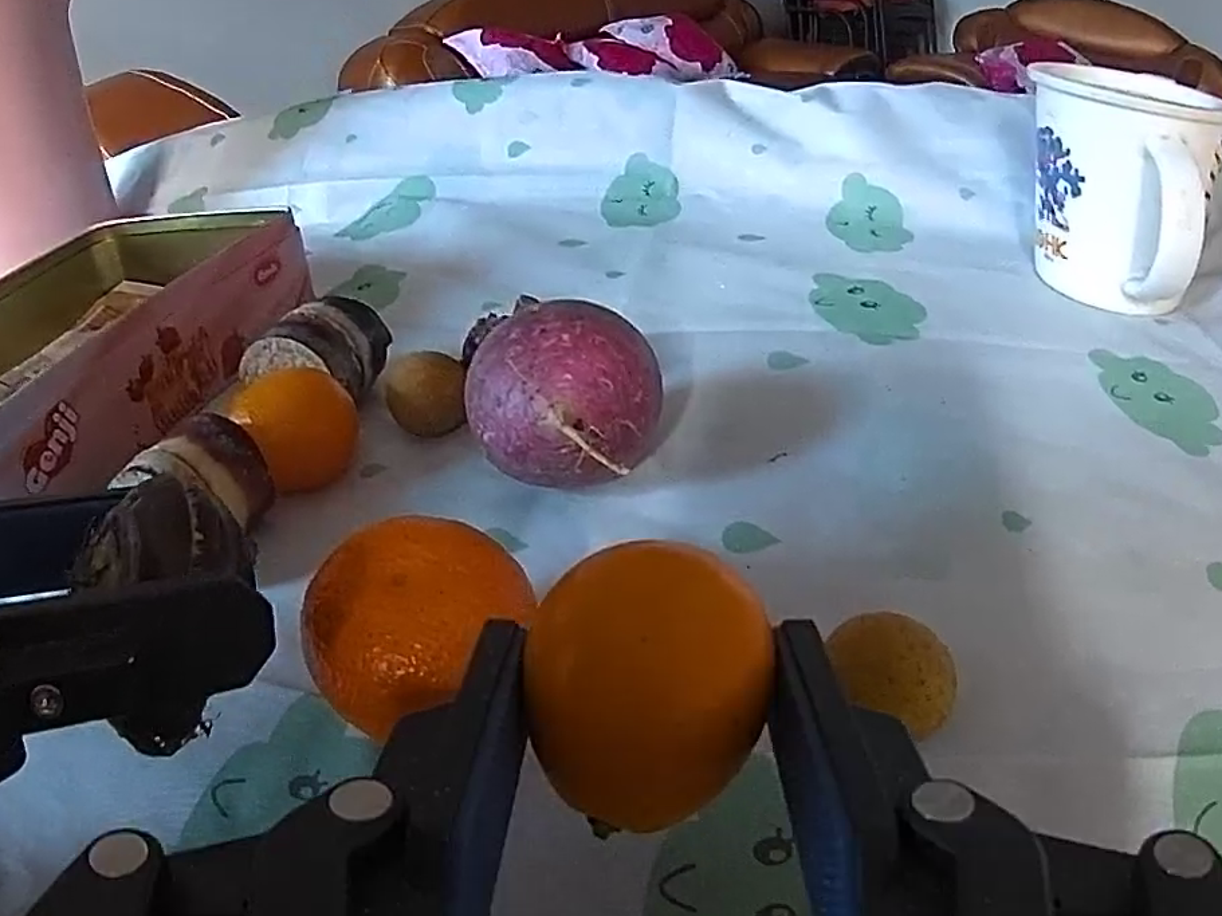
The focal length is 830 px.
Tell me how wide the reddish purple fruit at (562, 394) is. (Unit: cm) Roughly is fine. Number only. 5
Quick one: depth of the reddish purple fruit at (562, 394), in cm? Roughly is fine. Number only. 20
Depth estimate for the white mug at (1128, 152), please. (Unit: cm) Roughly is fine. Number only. 27
